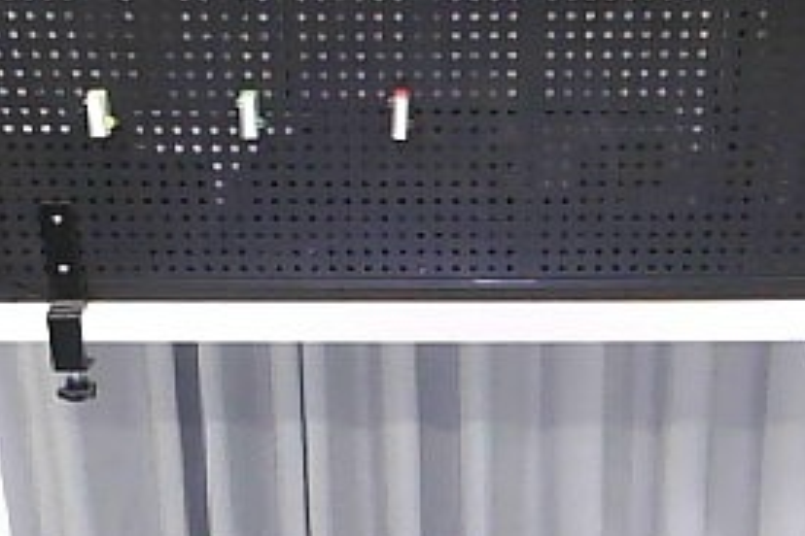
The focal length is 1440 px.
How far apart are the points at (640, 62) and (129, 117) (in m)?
0.43
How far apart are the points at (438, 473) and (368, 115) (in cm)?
101.5
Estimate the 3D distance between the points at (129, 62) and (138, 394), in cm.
98.5
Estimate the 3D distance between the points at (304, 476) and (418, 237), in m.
0.89
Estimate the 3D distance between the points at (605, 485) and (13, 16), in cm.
118.8
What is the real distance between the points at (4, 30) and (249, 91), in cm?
20.9
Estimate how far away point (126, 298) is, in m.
1.27
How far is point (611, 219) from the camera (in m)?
1.26
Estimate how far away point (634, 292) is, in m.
1.28
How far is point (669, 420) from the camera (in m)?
2.07
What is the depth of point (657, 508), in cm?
214.2
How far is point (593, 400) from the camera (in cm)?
204.6
